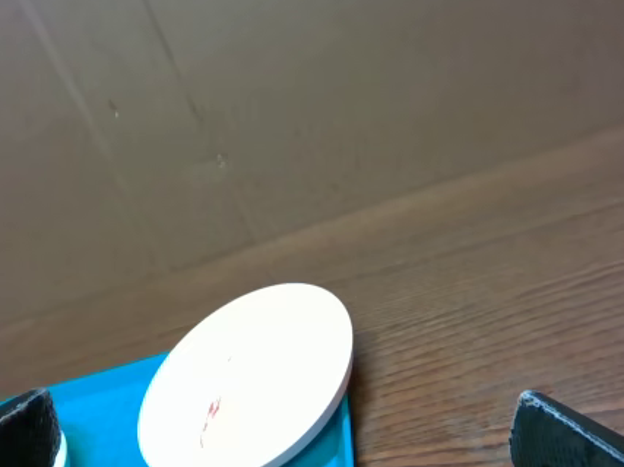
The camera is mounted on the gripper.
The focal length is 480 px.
Between the surface at (227, 355) and the surface at (373, 114), what's the distance? Answer in inches.
13.0 inches
Between the surface at (230, 372) and the surface at (244, 32), what's the distance? Answer in inches.
14.8 inches
Between the surface at (63, 375) and the surface at (415, 257), what's the distance? Answer in inches.
16.1 inches
Pick the farther one: the surface at (230, 372) or the surface at (63, 375).
the surface at (63, 375)
Taking 40 inches as the threshold, is the surface at (373, 114) beyond it from the camera? Reply YES or NO.
NO
